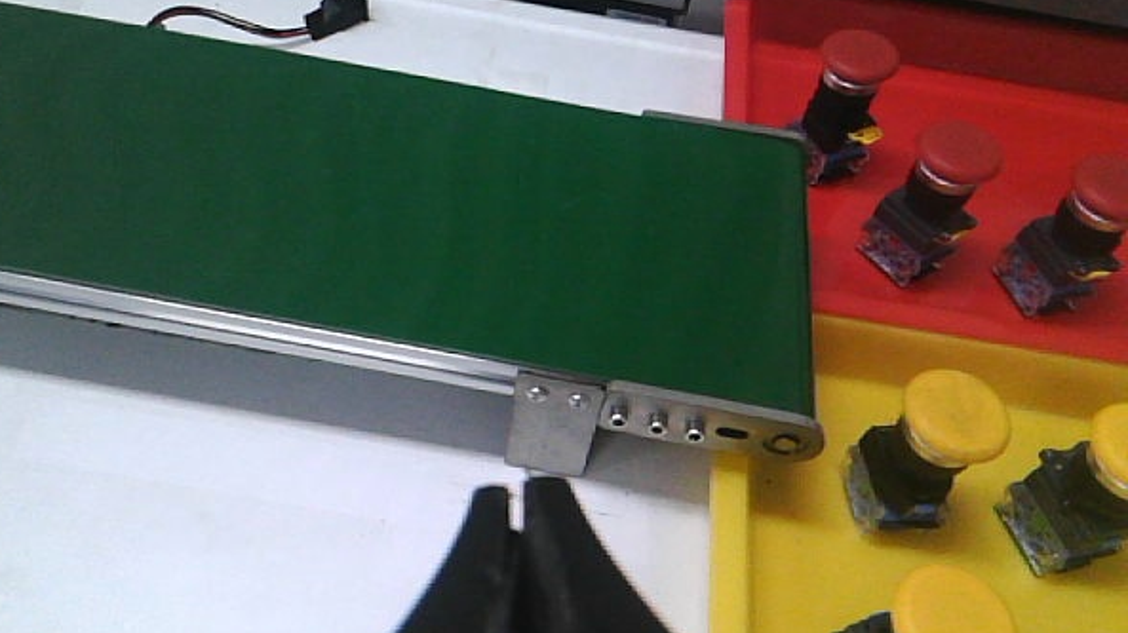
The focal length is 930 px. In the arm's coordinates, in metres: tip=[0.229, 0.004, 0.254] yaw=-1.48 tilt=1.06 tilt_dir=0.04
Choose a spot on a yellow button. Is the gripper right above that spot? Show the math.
Yellow button: at (952, 626)
Where the gripper would land: below the image
Gap right in the image: about 0.142 m
Gap up in the image: about 0.056 m
Image right, in the arm's axes = (cos(yaw), sin(yaw)) = (cos(-1.48), sin(-1.48)) = (0.091, -0.996)
Image up, in the arm's axes = (-sin(yaw), cos(yaw)) = (0.996, 0.091)
Move = gap right * image right + gap up * image up = 0.142 * (0.091, -0.996) + 0.056 * (0.996, 0.091) = (0.069, -0.136) m
Target = tip + move = (0.229, 0.004) + (0.069, -0.136) = (0.298, -0.132) m
Length of the move = sqrt(0.069^2 + (-0.136)^2) = 0.153 m
Lined up (within 0.02 m)? 0.153 >= 0.02, so no
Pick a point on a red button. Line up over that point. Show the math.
Red button: at (858, 56)
Where the gripper would land: below the image
Gap right in the image: about 0.180 m
Gap up in the image: about 0.334 m
Image right, in the arm's axes = (cos(yaw), sin(yaw)) = (cos(-1.48), sin(-1.48)) = (0.091, -0.996)
Image up, in the arm's axes = (-sin(yaw), cos(yaw)) = (0.996, 0.091)
Move = gap right * image right + gap up * image up = 0.180 * (0.091, -0.996) + 0.334 * (0.996, 0.091) = (0.349, -0.149) m
Target = tip + move = (0.229, 0.004) + (0.349, -0.149) = (0.578, -0.145) m
Length of the move = sqrt(0.349^2 + (-0.149)^2) = 0.379 m
Lined up before the move (within 0.02 m)? 0.379 >= 0.02, so no
